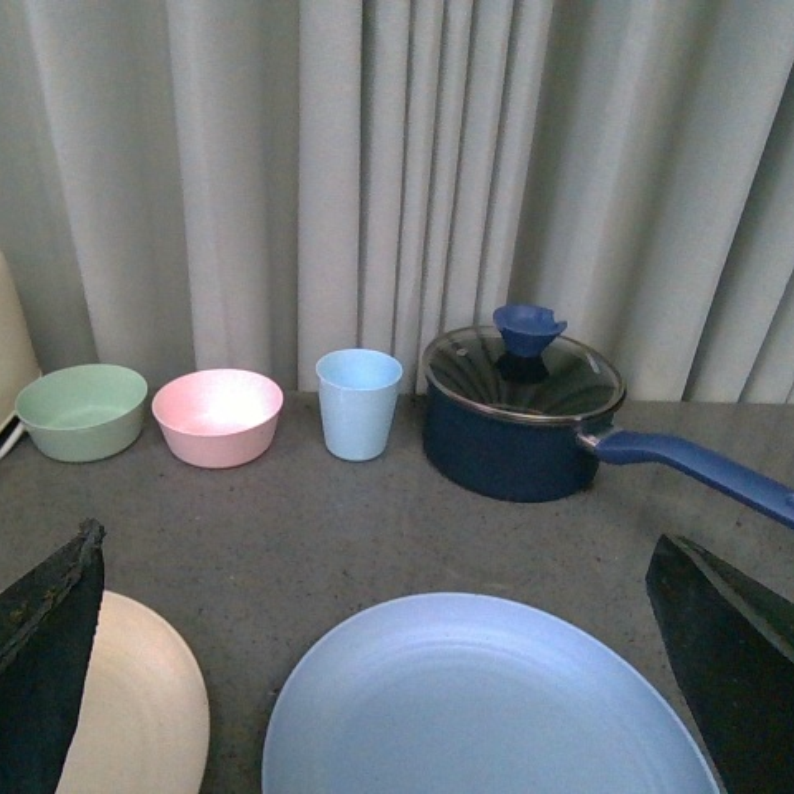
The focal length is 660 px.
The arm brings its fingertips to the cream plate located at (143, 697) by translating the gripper 106 mm left, 257 mm down and 160 mm forward.
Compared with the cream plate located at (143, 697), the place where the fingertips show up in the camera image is higher.
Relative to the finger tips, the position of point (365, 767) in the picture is lower.
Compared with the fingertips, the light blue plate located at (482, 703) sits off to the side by 87 mm right.
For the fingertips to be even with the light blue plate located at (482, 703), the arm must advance 166 mm.
